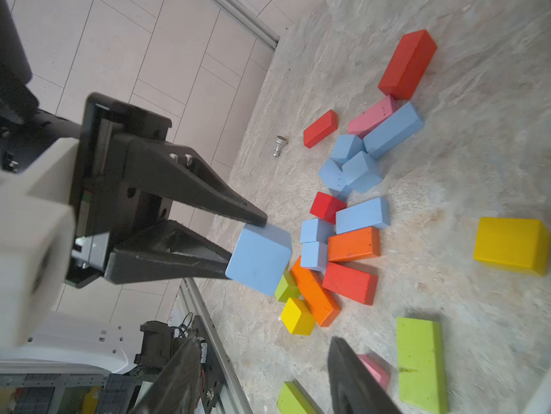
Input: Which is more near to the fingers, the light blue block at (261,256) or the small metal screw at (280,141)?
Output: light blue block
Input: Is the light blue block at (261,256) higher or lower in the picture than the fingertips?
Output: higher
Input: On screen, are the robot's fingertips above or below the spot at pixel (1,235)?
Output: below
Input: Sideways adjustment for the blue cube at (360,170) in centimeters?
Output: right 11.1
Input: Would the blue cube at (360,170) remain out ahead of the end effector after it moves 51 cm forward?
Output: no
